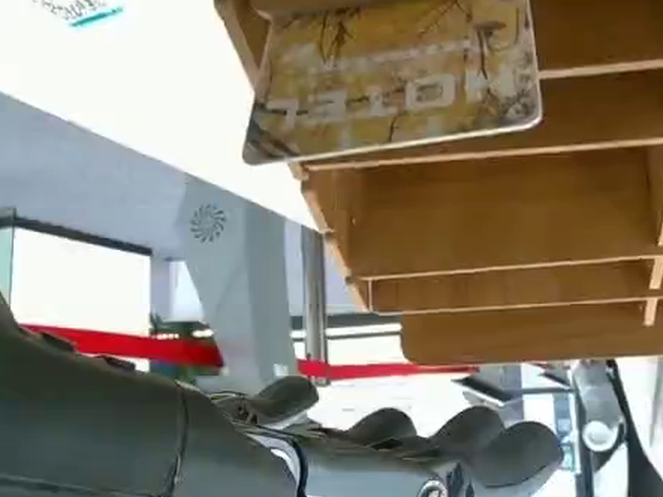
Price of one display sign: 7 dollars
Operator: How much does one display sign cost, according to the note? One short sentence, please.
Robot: One display sign costs 7 dollars.
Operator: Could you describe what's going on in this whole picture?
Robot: The view seems to be upside down, with a dark robotic hand reaching across the bottom in front of a wooden shelf unit. A yellowish sign with white lettering is at the top, by the shelves. Behind them is a bright indoor space with red barrier tape and pale equipment.
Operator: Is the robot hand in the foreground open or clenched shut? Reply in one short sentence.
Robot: The hand looks open, with its dark fingers extended.
Operator: how far is the spot near (x=400, y=75) from the spot at (x=349, y=65) in real life
Robot: Around 1.2cm.
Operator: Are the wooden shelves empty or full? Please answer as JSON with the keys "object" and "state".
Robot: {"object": "wooden shelves", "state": "mostly empty"}
Operator: Give the depth of the spot at (x=341, y=27) relative to the camera.
Robot: Around 13.8cm.
